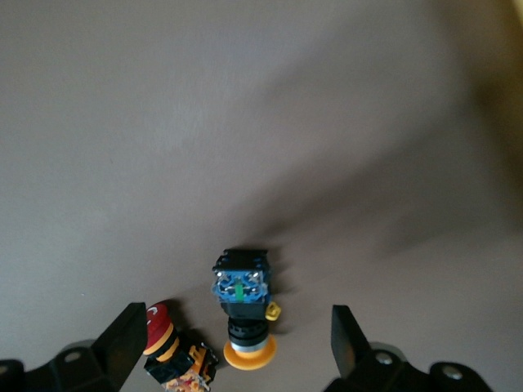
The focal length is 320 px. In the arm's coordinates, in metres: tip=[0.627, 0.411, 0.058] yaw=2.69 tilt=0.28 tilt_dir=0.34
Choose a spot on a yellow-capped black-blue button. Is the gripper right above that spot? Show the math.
Yellow-capped black-blue button: pixel (243, 303)
Spot straight below the gripper: (255, 279)
Gap right in the picture ~ -0.009 m
Gap up in the picture ~ -0.019 m
Picture right, in the arm's axes = (cos(yaw), sin(yaw)) = (cos(2.69), sin(2.69)) = (-0.900, 0.436)
Picture up, in the arm's axes = (-sin(yaw), cos(yaw)) = (-0.436, -0.900)
Move = gap right * picture right + gap up * picture up = -0.009 * (-0.900, 0.436) + (-0.019) * (-0.436, -0.900) = (0.016, 0.013) m
Target = tip + move = (0.627, 0.411) + (0.016, 0.013) = (0.643, 0.424) m
Length of the move = sqrt(0.016**2 + 0.013**2) = 0.021 m
Lined up (within 0.02 m)? 0.021 >= 0.02, so no
